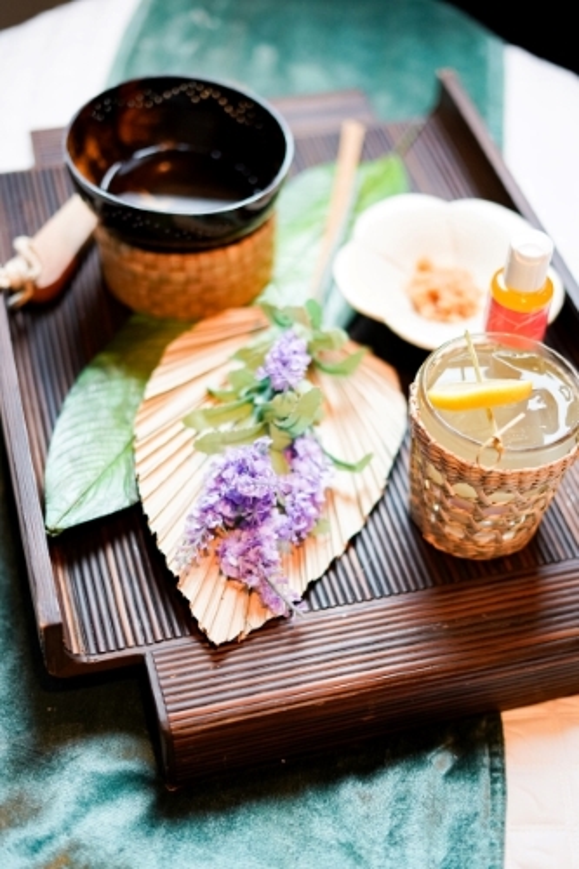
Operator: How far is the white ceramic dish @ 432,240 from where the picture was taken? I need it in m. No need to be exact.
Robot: Close to 1.05 m.
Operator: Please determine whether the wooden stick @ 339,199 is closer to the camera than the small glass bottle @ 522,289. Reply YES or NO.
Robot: NO
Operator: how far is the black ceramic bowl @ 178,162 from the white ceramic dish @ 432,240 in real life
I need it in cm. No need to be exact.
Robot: Straight line: 16 cm.
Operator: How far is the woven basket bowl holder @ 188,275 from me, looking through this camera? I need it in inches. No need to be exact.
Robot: Approximately 40 in.
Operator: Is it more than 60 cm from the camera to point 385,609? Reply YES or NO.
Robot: YES
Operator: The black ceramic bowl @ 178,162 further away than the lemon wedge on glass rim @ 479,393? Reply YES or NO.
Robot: YES
